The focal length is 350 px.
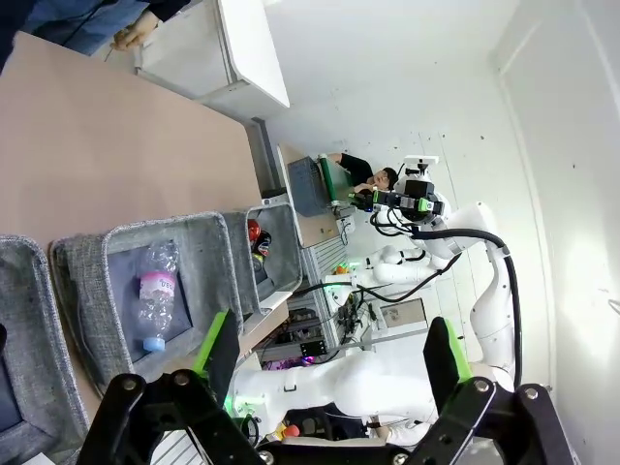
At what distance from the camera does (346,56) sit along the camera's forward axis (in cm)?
267.1

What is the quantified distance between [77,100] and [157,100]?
22.1cm

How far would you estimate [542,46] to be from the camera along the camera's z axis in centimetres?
187.6

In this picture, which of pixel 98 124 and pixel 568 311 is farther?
pixel 568 311

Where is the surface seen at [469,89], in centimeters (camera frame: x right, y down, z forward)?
(152.8, -142.0, 292.2)

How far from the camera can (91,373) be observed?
366 mm

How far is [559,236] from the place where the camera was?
240.8cm

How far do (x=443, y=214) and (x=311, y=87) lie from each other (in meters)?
2.803

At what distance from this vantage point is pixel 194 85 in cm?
211.3

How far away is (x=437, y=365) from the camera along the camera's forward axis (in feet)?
0.399

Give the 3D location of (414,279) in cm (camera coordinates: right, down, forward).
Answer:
(59.6, 23.9, 194.2)

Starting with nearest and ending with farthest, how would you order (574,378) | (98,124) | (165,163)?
(98,124) → (165,163) → (574,378)

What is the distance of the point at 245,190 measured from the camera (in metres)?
0.954

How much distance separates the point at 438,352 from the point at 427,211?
64.1 centimetres

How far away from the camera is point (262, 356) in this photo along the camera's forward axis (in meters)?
2.129

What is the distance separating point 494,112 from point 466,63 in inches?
22.22

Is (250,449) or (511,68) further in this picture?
(511,68)
